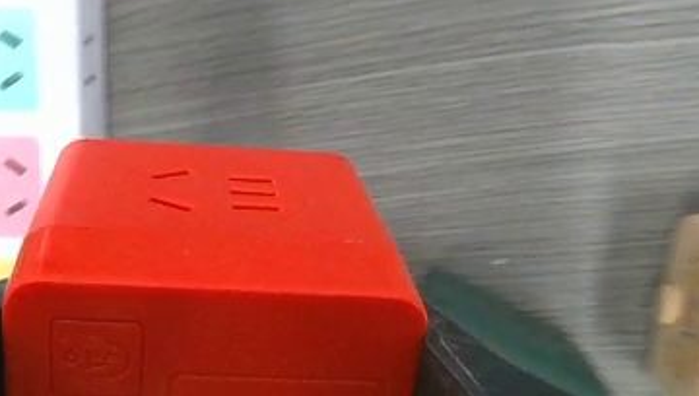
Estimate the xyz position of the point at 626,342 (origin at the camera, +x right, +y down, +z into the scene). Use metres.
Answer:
(0.089, 0.048, 0.289)

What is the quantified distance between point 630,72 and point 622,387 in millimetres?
103

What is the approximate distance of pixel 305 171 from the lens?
155 mm

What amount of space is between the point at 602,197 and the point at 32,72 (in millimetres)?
189

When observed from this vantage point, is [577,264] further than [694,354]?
Yes

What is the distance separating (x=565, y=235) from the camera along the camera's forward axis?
287 millimetres

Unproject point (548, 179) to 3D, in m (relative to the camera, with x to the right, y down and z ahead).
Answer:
(0.063, -0.006, 0.285)

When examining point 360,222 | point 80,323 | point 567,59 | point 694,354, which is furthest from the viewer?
point 567,59

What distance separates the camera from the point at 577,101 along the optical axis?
11.10 inches

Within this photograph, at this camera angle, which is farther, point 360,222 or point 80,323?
point 360,222

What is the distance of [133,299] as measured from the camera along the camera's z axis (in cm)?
11.0

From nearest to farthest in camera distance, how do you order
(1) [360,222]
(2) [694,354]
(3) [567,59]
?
(1) [360,222]
(2) [694,354]
(3) [567,59]

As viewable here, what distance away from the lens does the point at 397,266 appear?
126 millimetres

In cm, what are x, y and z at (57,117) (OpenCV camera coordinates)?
(-9.5, -2.6, 26.4)

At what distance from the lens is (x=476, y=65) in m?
0.283

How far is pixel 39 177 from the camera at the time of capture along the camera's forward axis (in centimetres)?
26.6

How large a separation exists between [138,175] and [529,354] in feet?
0.519

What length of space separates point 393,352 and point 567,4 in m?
0.190

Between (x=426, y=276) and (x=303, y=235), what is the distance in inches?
6.46

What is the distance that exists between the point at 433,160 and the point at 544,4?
0.060 m

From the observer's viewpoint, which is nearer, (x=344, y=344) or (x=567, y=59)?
(x=344, y=344)

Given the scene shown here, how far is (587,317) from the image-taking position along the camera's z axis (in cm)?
28.9

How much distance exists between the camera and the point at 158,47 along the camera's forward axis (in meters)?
0.289
